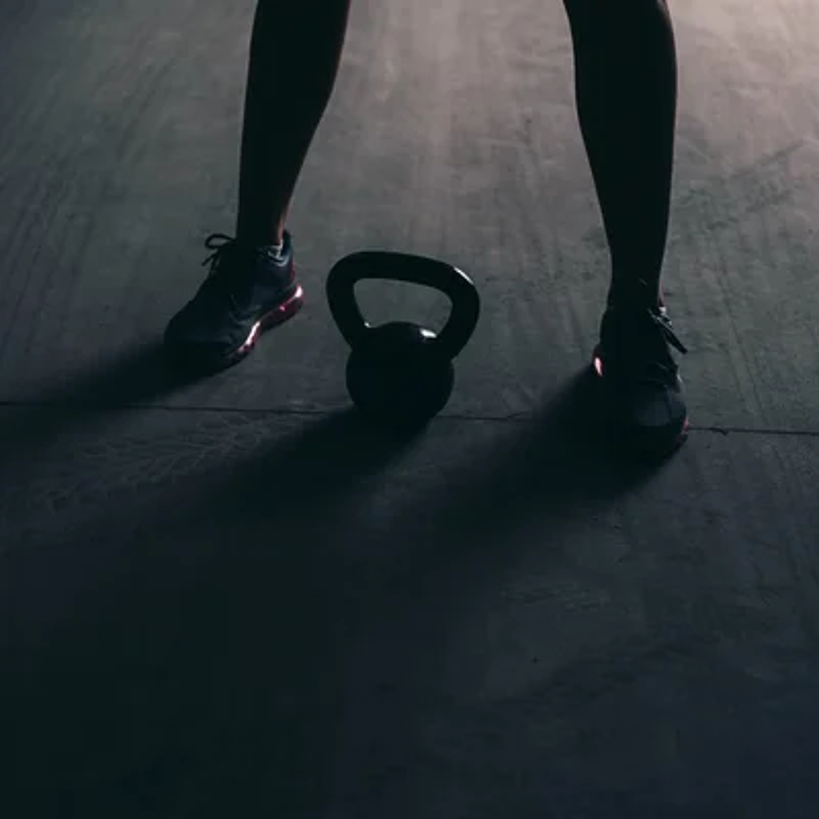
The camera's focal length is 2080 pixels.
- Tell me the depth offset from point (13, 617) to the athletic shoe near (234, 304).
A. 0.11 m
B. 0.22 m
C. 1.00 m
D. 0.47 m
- D
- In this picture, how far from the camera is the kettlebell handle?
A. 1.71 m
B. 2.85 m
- B
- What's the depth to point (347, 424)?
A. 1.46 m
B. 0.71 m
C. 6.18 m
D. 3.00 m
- D
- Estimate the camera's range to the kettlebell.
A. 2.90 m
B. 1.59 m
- A
